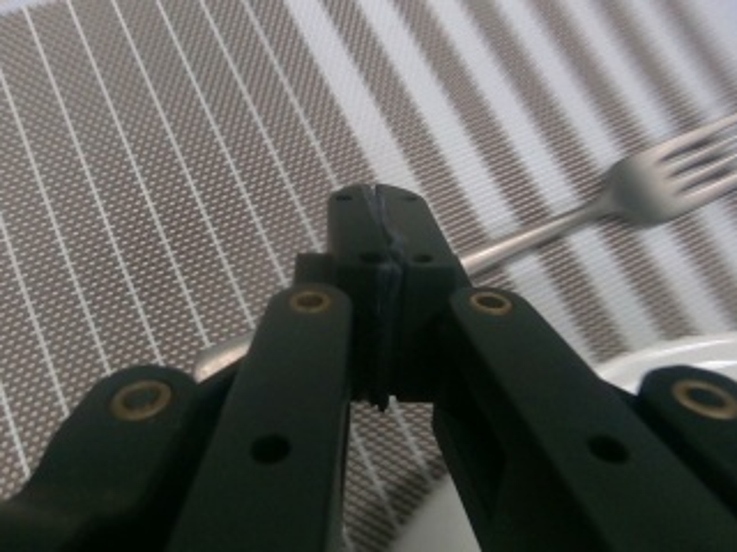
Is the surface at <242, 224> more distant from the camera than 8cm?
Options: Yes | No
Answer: Yes
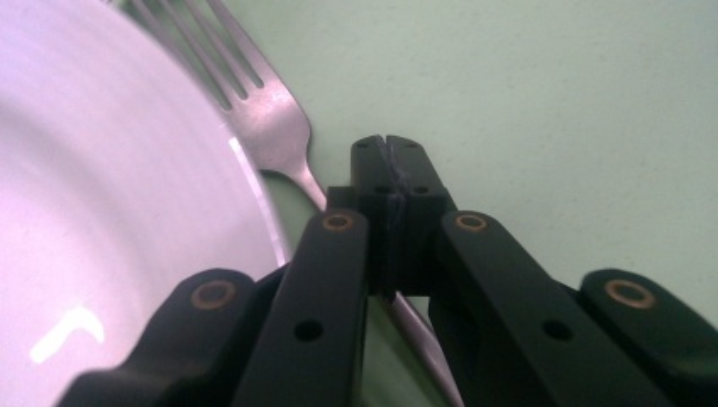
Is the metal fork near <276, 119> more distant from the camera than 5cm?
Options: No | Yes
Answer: Yes
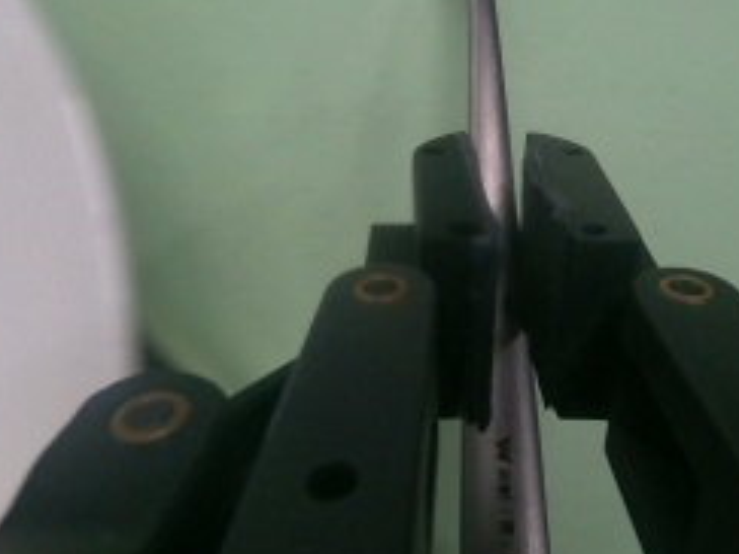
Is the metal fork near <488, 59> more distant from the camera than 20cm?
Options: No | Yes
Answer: No
